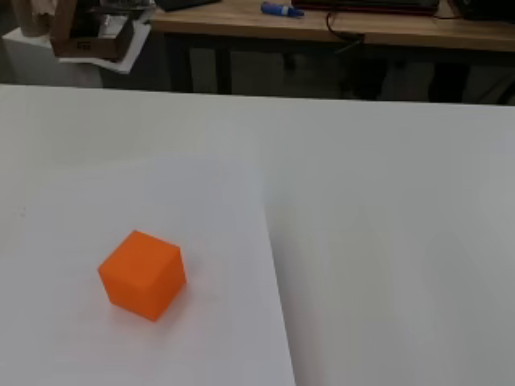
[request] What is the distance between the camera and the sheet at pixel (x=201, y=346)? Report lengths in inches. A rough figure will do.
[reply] 13in
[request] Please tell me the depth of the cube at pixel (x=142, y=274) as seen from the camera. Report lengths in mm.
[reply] 329mm
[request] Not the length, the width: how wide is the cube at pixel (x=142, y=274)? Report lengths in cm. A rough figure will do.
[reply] 6cm
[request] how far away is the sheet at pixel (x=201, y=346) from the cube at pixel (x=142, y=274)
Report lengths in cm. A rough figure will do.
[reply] 6cm
